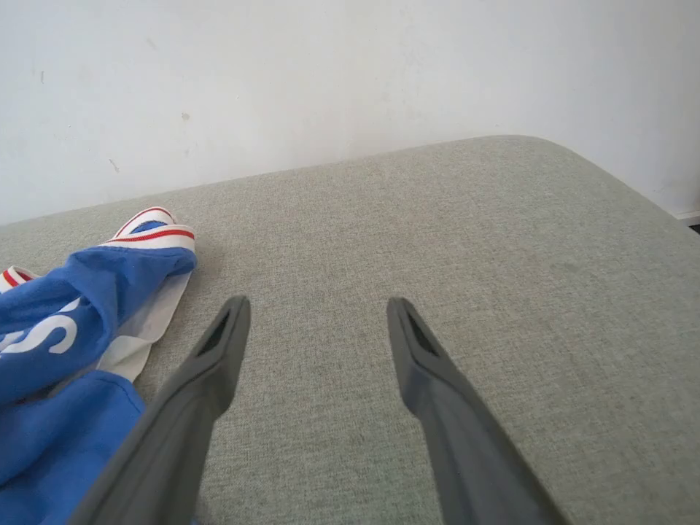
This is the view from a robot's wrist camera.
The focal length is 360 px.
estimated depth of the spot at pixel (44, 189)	19.0 inches
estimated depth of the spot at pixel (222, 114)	18.0 inches
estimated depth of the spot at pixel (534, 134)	21.6 inches
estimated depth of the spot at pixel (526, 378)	7.3 inches
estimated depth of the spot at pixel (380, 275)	9.6 inches
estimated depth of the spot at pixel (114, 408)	6.6 inches
